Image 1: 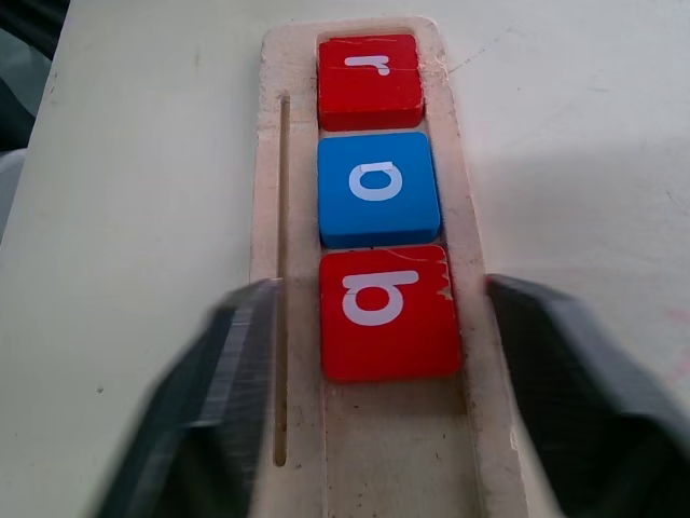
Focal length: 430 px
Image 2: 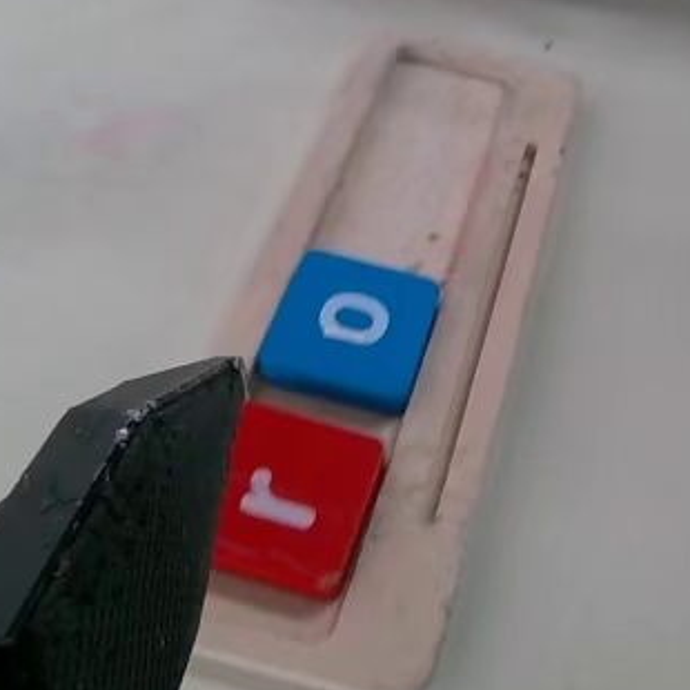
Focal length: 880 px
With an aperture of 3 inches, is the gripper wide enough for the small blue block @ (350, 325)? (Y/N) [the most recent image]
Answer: Y
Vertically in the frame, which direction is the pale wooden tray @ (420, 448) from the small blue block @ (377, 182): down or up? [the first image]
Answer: down
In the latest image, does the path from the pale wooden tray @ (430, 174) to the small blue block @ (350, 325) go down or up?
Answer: down
